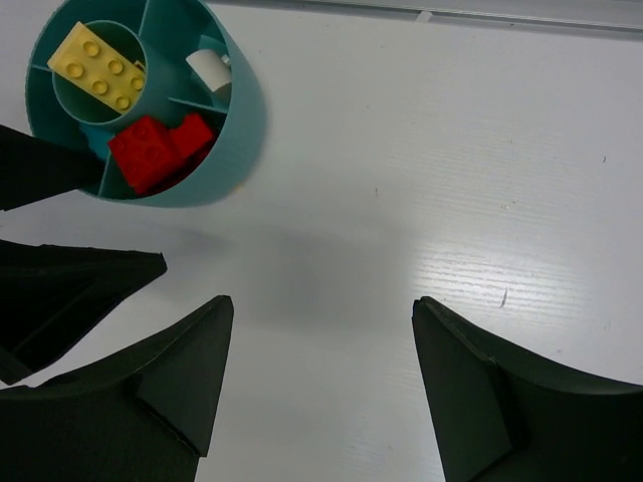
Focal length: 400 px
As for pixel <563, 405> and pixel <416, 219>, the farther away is pixel <416, 219>.
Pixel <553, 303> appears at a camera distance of 30.7 cm.
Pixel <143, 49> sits 22.8 cm from the camera.
